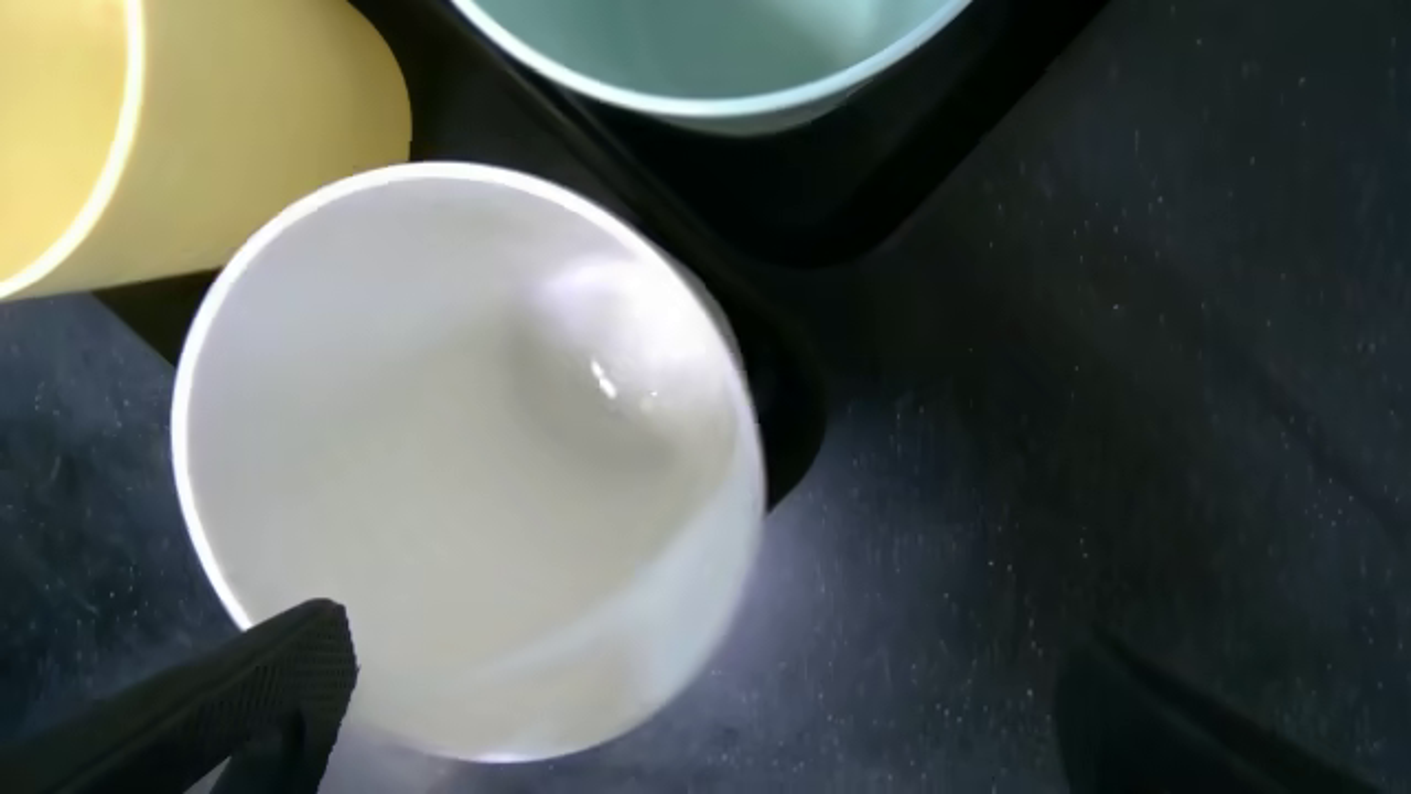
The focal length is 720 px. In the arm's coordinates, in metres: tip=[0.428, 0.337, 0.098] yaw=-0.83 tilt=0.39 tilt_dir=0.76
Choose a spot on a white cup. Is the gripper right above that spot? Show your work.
White cup: at (475, 444)
Spot straight below the gripper: (735, 459)
Error right in the picture ~ -0.052 m
Error up in the picture ~ 0.011 m
Picture right, in the arm's axes = (cos(yaw), sin(yaw)) = (cos(-0.83), sin(-0.83)) = (0.675, -0.738)
Picture up, in the arm's axes = (-sin(yaw), cos(yaw)) = (0.738, 0.675)
Move = error right * picture right + error up * picture up = -0.052 * (0.675, -0.738) + 0.011 * (0.738, 0.675) = (-0.027, 0.046) m
Target = tip + move = (0.428, 0.337) + (-0.027, 0.046) = (0.401, 0.383) m
Length of the move = sqrt((-0.027)**2 + 0.046**2) = 0.053 m
Lined up (within 0.02 m)? 0.053 >= 0.02, so no
